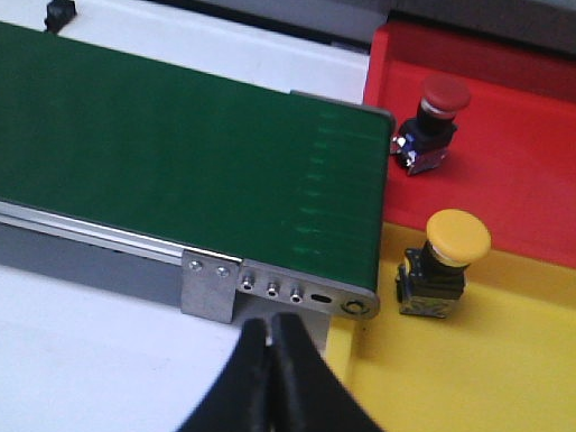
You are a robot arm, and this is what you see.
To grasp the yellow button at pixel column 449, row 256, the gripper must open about four centimetres.
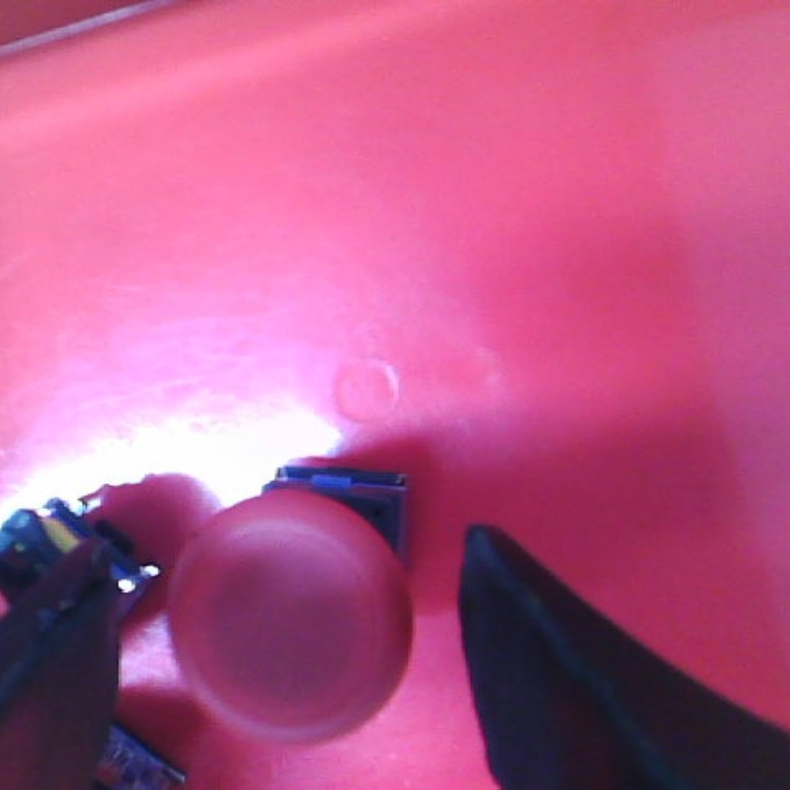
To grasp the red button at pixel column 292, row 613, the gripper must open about four centimetres.
